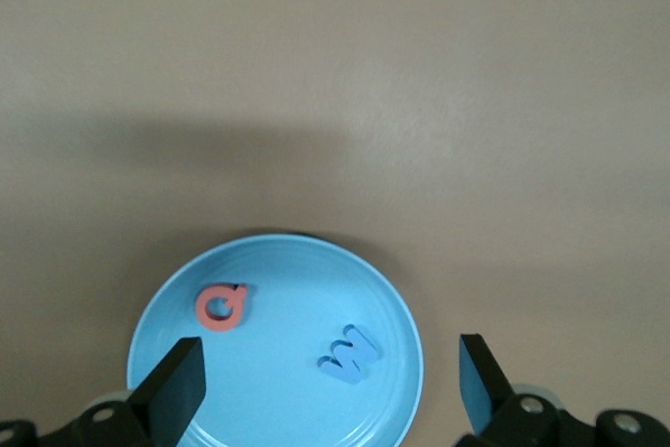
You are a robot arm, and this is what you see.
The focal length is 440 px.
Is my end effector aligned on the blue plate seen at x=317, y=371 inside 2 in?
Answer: No
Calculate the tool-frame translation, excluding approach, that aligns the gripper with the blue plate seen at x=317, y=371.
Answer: Left 0.8 in and down 3.6 in
